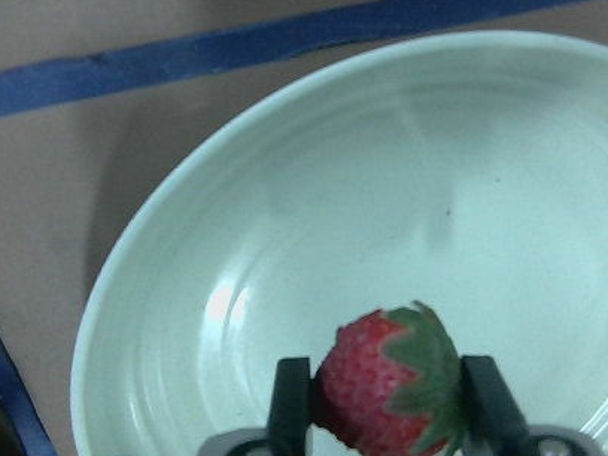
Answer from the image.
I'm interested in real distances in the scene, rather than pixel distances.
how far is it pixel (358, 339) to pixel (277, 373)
about 23 mm
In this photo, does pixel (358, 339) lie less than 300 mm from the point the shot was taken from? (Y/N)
Y
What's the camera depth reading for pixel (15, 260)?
about 181 mm
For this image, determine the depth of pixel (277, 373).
about 145 mm
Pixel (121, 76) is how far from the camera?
about 164 mm
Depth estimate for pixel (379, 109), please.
about 160 mm
